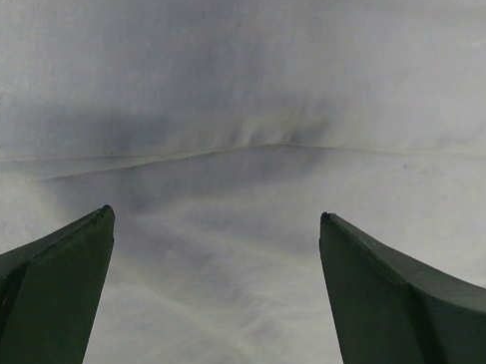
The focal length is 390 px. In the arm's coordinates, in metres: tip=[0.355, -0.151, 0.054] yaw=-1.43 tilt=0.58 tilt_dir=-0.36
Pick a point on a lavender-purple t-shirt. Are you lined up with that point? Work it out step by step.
Lavender-purple t-shirt: at (232, 62)
Where the gripper would land: (193, 180)
Offset right in the picture ≈ 0.018 m
Offset up in the picture ≈ 0.054 m
Picture right, in the arm's axes = (cos(yaw), sin(yaw)) = (cos(-1.43), sin(-1.43)) = (0.140, -0.990)
Picture up, in the arm's axes = (-sin(yaw), cos(yaw)) = (0.990, 0.140)
Move = offset right × picture right + offset up × picture up = 0.018 × (0.140, -0.990) + 0.054 × (0.990, 0.140) = (0.056, -0.010) m
New position = tip + move = (0.355, -0.151) + (0.056, -0.010) = (0.411, -0.161) m
Length of the move = √(0.056² + (-0.010)²) = 0.057 m
Lined up (within 0.02 m)? 0.057 ≥ 0.02, so no
